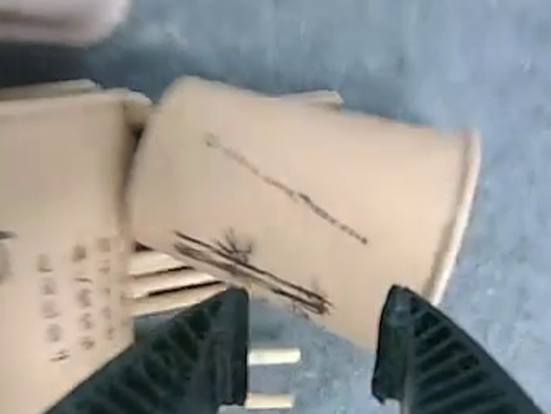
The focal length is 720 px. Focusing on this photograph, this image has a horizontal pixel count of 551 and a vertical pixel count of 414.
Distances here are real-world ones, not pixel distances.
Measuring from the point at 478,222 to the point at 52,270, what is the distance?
0.464ft

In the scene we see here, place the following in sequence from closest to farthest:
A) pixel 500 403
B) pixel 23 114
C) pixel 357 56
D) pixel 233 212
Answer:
pixel 500 403 → pixel 23 114 → pixel 233 212 → pixel 357 56

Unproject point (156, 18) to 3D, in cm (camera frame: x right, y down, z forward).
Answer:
(-4.1, -6.5, 24.7)

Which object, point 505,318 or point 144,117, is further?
point 505,318

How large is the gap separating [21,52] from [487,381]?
0.203 metres

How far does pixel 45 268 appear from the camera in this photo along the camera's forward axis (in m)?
0.195

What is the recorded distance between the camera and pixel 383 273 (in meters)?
0.196

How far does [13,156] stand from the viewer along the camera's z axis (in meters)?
0.179

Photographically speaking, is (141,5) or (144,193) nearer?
(144,193)

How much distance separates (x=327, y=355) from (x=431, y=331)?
144 mm

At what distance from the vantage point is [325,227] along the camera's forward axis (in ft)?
0.647

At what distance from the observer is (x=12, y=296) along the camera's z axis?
0.628ft

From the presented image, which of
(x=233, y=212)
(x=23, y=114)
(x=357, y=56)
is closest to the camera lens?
(x=23, y=114)

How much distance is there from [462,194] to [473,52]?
0.238ft

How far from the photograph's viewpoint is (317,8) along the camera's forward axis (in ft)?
0.801

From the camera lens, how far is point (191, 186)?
206mm

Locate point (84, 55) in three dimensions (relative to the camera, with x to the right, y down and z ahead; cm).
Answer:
(-6.6, -5.2, 24.9)

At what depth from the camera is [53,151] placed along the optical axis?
0.614ft

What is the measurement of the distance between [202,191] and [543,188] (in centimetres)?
12.1

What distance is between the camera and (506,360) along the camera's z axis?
0.255 meters

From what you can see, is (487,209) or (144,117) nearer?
(144,117)

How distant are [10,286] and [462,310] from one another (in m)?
0.149

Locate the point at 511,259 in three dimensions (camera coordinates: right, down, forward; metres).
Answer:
(0.082, 0.018, 0.251)
